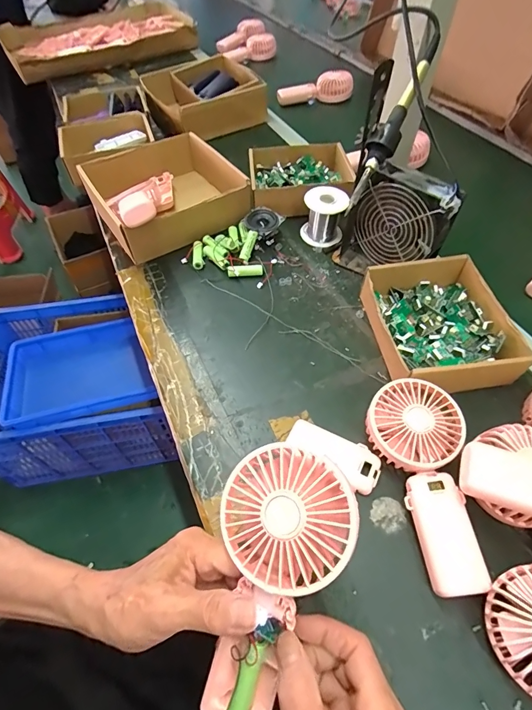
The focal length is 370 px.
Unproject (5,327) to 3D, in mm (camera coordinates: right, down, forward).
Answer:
(-738, -77, 1044)

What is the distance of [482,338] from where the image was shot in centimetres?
42.9

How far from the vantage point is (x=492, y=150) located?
747 mm

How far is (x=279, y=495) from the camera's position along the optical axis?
238 mm

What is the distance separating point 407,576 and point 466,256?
1.219ft

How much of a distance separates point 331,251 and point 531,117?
53.0 cm

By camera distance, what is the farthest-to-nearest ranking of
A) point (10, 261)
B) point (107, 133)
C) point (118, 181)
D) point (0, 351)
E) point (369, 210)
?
point (10, 261)
point (0, 351)
point (107, 133)
point (118, 181)
point (369, 210)

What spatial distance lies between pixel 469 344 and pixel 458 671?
30.4 cm

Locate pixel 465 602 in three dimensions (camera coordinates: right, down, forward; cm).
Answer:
(16.7, 20.7, 30.9)

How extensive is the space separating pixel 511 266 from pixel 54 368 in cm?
105.4

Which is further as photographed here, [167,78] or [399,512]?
[167,78]

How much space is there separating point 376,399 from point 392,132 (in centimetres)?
28.1

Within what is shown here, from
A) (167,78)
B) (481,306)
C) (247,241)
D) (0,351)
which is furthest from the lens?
(0,351)

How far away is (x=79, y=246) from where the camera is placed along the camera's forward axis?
55.17 inches

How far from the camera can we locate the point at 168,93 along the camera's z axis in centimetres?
84.0

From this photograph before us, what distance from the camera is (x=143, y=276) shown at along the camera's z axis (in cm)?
53.4

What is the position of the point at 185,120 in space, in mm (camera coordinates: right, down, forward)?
(-155, -451, 709)

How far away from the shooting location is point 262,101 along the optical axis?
2.448 feet

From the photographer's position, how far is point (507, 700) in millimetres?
273

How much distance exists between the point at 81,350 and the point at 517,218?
1019 mm

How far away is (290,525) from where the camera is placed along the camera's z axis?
229 millimetres

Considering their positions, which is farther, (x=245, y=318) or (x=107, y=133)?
(x=107, y=133)

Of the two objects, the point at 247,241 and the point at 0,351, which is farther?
the point at 0,351
